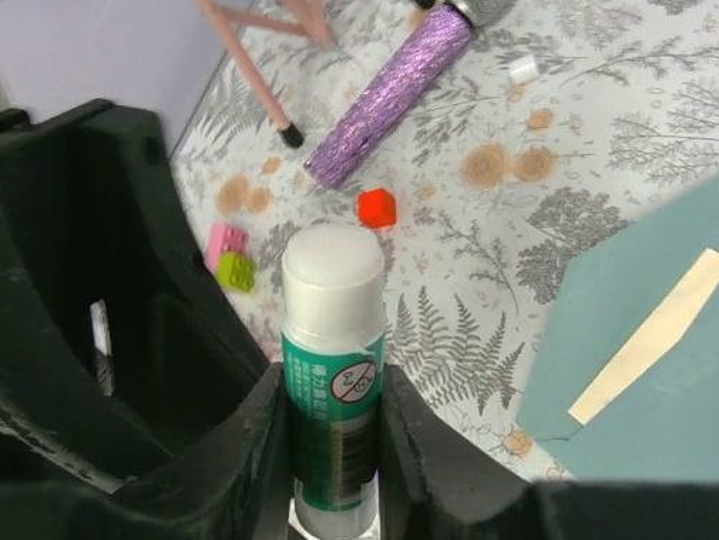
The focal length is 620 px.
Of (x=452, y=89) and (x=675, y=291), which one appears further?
(x=452, y=89)

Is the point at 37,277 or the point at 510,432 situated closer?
the point at 37,277

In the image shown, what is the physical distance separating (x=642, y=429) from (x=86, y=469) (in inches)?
14.40

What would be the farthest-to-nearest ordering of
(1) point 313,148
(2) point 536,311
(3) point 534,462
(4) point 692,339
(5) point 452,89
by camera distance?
1. (1) point 313,148
2. (5) point 452,89
3. (2) point 536,311
4. (3) point 534,462
5. (4) point 692,339

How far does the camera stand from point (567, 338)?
429mm

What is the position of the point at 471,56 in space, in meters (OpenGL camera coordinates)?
(0.098, 0.187, -0.554)

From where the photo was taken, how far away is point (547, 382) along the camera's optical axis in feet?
1.406

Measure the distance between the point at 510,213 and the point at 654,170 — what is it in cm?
10.3

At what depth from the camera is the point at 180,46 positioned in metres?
0.782

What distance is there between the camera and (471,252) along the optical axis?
19.37 inches

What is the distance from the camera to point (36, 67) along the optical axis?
0.665m

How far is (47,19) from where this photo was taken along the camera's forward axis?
658 mm

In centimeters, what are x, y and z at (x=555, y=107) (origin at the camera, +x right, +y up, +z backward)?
(15.4, 12.7, -49.5)

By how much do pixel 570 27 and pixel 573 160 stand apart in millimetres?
119

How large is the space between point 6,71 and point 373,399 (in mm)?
689

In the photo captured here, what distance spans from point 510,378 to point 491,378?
0.045 ft

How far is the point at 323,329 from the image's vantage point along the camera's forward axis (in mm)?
104

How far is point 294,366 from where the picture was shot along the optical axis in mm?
111

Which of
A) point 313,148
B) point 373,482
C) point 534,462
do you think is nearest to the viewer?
point 373,482

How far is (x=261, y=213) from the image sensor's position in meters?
0.629

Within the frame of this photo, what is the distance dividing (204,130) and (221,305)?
1.978 ft

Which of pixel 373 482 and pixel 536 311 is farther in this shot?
pixel 536 311

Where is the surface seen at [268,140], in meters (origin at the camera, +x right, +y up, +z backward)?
(-0.097, 0.137, -0.658)
